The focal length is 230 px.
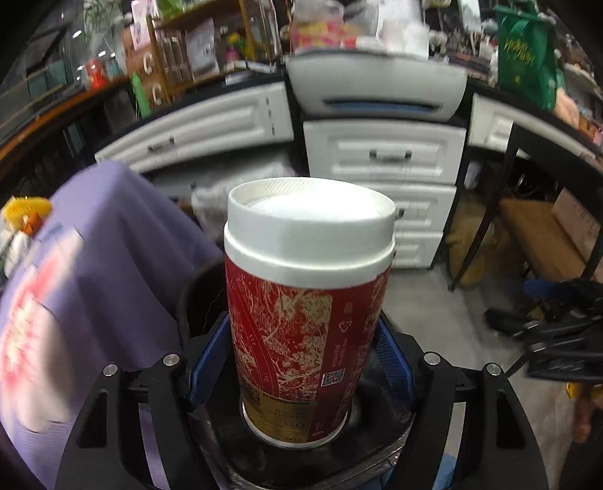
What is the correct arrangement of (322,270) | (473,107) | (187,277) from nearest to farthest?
(322,270) → (187,277) → (473,107)

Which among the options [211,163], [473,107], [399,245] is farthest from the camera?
[211,163]

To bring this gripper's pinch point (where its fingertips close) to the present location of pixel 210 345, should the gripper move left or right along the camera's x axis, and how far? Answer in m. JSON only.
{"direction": "left", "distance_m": 0.037}

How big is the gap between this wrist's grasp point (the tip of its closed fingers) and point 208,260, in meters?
0.252

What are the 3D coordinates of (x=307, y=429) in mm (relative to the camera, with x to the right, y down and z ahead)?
(3, 91, 95)

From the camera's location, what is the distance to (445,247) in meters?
0.791

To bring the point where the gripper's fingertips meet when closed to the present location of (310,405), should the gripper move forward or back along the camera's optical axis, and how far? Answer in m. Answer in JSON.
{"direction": "back", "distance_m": 0.046}

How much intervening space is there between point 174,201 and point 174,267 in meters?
0.612

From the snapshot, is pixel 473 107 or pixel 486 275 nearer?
pixel 473 107

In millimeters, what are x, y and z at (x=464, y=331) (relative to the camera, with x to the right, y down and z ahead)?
(589, 282, 659)

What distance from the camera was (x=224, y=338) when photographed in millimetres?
96

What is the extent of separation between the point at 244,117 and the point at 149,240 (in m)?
0.426

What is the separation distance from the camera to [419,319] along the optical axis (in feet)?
2.398

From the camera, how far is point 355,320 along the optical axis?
0.071 meters

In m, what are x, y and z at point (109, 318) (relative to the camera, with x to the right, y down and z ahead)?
(-0.123, 0.041, 0.104)

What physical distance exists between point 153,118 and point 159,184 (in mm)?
368

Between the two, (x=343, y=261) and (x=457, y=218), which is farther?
(x=457, y=218)

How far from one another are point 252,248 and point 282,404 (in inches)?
2.77

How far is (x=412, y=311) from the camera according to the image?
756 millimetres

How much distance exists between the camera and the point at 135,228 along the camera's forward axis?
0.587 feet

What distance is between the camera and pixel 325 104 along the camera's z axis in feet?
1.452

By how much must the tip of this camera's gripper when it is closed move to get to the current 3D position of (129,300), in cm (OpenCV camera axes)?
(-12.8, 0.0, 0.4)

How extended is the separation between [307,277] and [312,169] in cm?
57.3

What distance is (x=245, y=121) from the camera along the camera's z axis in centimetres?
49.4

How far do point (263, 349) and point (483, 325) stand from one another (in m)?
0.939

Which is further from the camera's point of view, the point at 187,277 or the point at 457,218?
the point at 457,218

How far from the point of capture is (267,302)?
2.62 inches
